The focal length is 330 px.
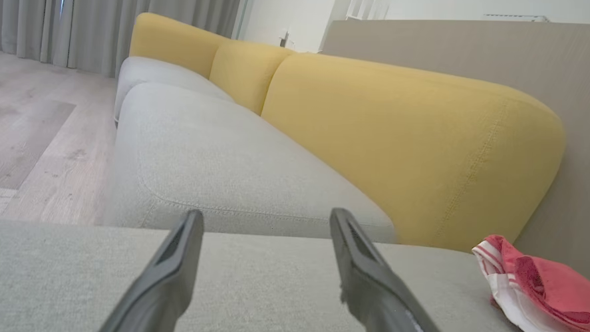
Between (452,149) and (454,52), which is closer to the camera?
(452,149)

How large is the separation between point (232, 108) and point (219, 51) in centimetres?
144.9

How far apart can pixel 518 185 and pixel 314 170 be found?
43.5 centimetres

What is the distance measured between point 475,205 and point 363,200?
0.741 ft

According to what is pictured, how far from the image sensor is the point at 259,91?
1667mm

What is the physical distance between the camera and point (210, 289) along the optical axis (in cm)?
24.5

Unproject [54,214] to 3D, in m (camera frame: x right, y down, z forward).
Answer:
(-0.679, 0.134, 0.842)

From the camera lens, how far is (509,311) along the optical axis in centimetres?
34.6

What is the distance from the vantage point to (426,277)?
40.8 cm

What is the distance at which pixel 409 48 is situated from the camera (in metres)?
1.30

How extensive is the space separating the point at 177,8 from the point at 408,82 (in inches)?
116.92

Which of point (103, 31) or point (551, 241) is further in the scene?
point (103, 31)

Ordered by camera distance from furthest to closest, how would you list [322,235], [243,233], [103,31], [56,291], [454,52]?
[103,31]
[454,52]
[322,235]
[243,233]
[56,291]

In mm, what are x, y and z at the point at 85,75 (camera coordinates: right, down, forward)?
(-1828, -798, 2724)

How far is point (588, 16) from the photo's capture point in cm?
100.9

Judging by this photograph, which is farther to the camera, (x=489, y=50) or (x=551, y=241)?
(x=489, y=50)

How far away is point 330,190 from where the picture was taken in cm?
69.3

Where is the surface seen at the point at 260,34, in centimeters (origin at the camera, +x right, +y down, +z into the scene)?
(-28.6, -106.0, 270.8)

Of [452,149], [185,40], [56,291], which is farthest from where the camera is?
[185,40]

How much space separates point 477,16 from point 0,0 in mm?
3453

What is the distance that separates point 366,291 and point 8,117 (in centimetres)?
185.1

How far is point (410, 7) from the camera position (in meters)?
1.66

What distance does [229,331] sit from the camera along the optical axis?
0.21 meters
